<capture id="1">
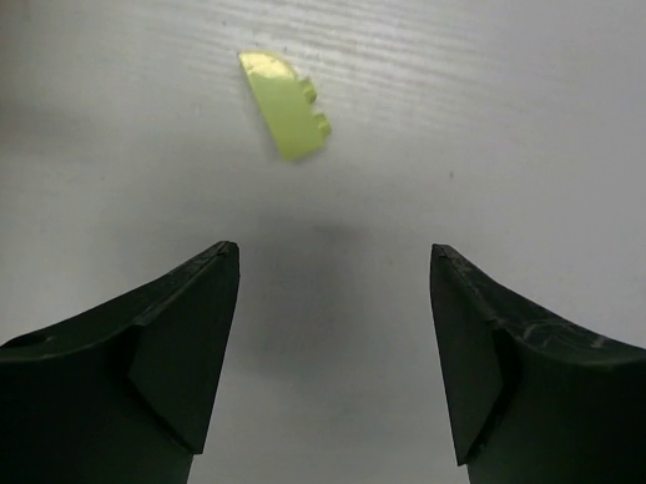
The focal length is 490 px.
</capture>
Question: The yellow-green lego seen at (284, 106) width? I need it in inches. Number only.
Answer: 1.0

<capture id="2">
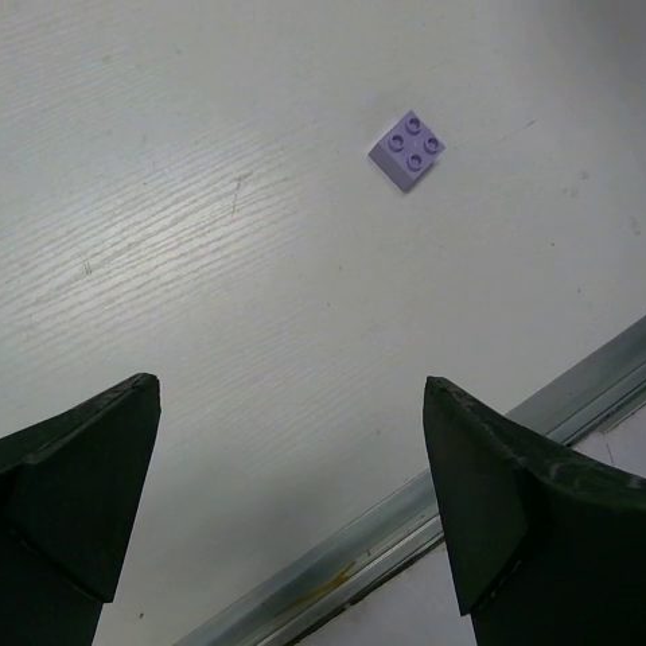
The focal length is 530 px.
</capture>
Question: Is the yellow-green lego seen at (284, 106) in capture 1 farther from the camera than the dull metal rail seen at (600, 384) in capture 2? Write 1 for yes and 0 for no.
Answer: 0

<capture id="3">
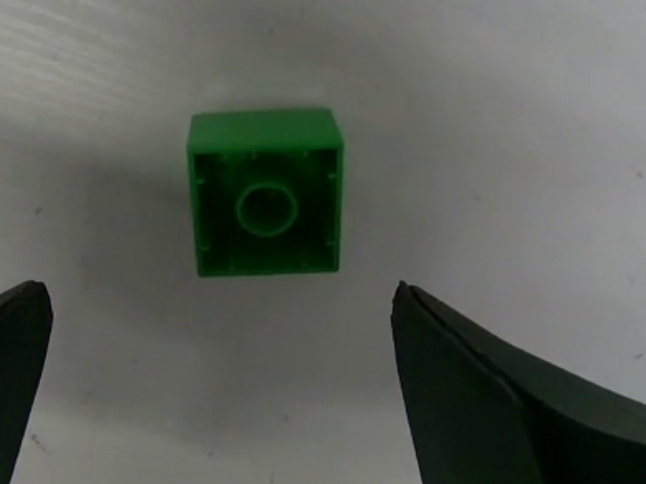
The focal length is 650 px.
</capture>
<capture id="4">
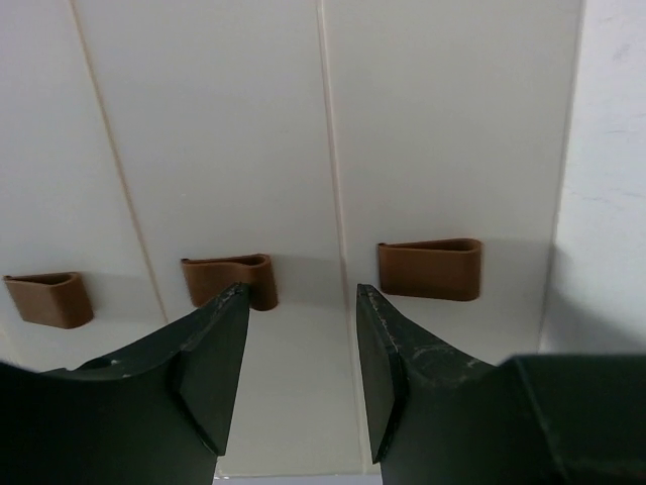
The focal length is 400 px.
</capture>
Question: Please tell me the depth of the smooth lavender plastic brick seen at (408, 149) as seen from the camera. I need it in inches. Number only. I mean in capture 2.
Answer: 12.5

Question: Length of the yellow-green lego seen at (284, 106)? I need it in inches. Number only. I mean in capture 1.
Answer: 1.8

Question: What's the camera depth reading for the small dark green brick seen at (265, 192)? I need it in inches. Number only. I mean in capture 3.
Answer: 5.5

